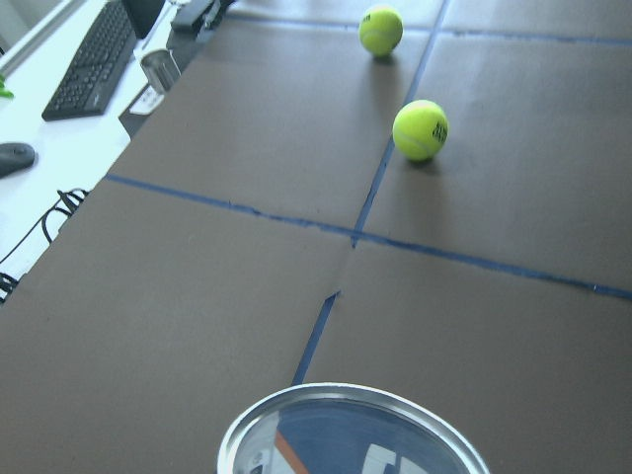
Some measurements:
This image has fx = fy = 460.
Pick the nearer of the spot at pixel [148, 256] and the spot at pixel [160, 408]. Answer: spot at pixel [160, 408]
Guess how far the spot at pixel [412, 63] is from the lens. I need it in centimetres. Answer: 70.8
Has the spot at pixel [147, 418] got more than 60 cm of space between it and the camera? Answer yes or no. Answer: no
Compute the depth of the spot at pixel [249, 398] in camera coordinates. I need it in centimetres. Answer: 45.4
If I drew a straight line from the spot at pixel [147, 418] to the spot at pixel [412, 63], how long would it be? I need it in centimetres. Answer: 60.4
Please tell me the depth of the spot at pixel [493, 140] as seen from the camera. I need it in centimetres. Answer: 59.1
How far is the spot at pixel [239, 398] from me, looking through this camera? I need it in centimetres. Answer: 45.6
